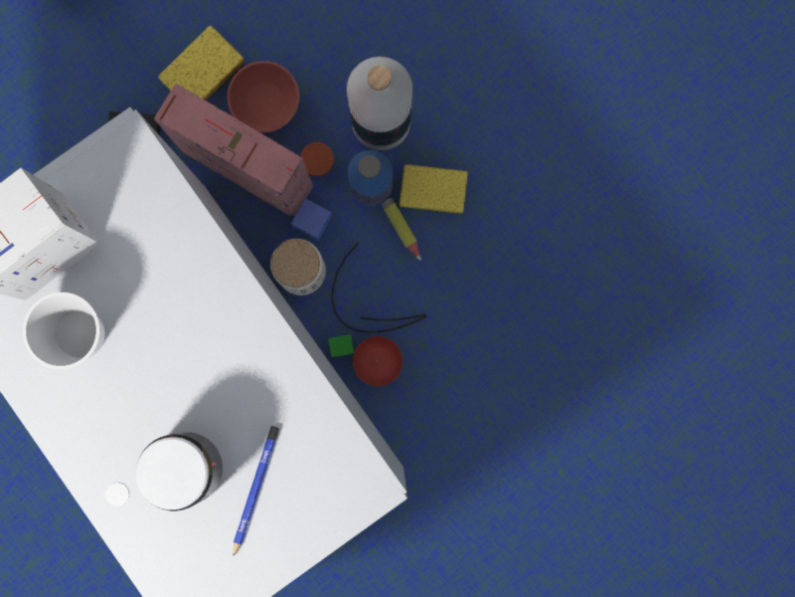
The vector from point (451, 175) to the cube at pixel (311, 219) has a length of 22 centimetres.
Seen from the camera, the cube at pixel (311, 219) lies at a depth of 221 centimetres.
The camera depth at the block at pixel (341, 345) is 221 centimetres.
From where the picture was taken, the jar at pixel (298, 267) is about 211 centimetres away.
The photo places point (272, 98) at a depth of 226 centimetres.
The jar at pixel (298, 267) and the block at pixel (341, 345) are 16 centimetres apart.
